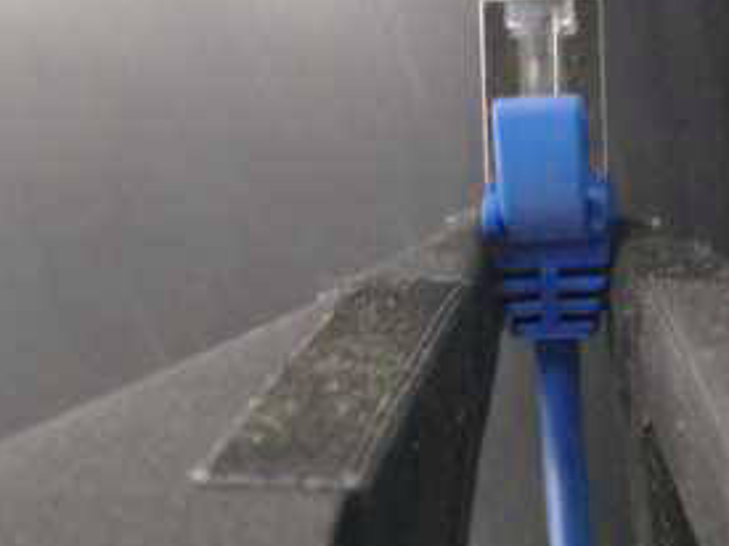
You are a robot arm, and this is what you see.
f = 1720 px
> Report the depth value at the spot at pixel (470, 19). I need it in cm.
20.6
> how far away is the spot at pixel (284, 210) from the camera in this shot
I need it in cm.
20.8
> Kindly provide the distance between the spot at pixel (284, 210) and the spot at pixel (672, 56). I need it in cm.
5.0
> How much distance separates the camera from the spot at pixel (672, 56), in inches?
7.9
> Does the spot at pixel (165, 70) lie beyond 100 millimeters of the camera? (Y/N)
Y.
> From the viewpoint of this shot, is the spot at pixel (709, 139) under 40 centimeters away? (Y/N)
Y.
